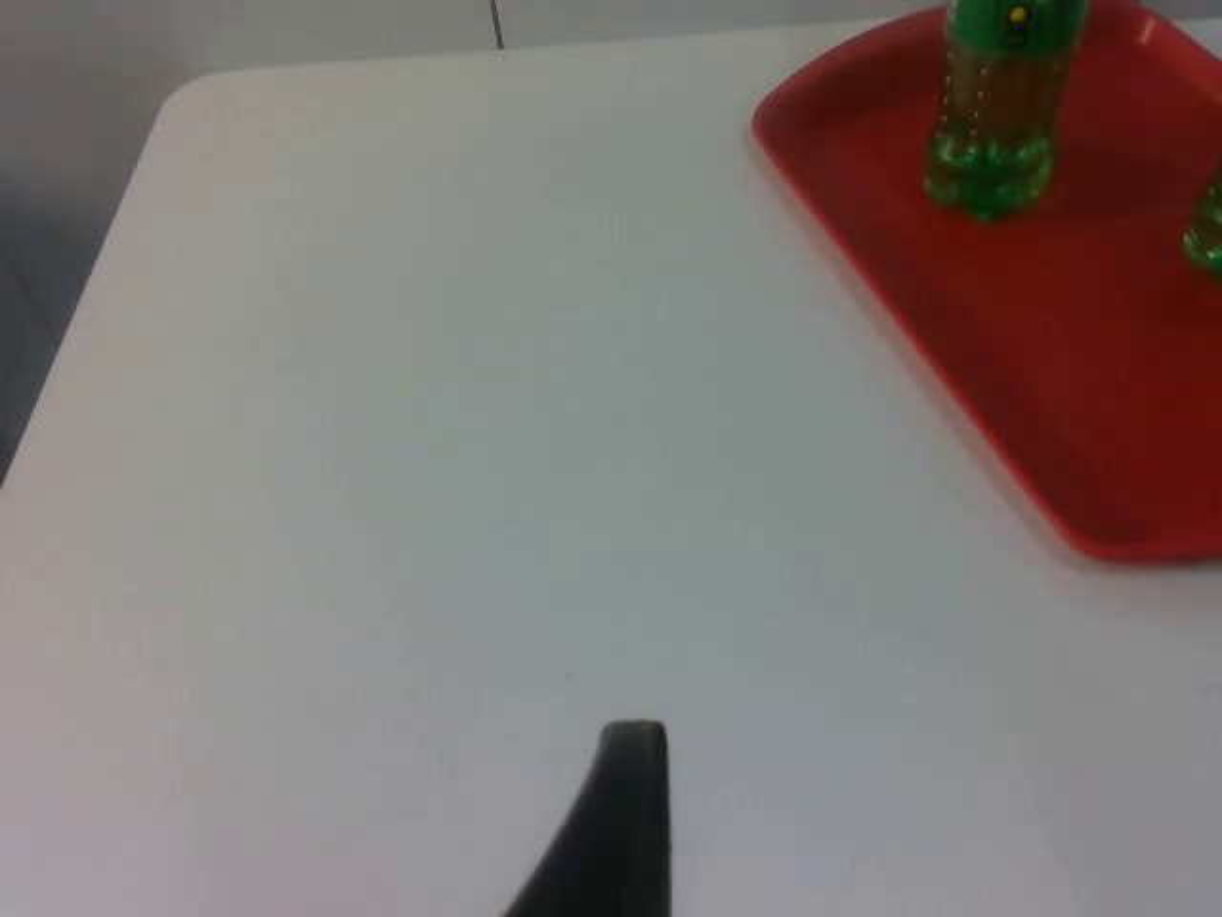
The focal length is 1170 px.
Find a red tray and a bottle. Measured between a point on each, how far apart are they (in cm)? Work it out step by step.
Red tray: at (1066, 323), depth: about 54.6 cm
Bottle: at (1012, 48), depth: about 52.0 cm
Offset across the image: about 12.2 cm
Depth offset = 54.6 - 52.0 = 2.6 cm
Total distance = sqrt(offset across the image^2 + depth offset^2) = sqrt(12.2^2 + 2.6^2) = 12.5 cm
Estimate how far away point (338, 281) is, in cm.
61.0
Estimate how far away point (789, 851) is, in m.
0.398
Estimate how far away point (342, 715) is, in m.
0.445
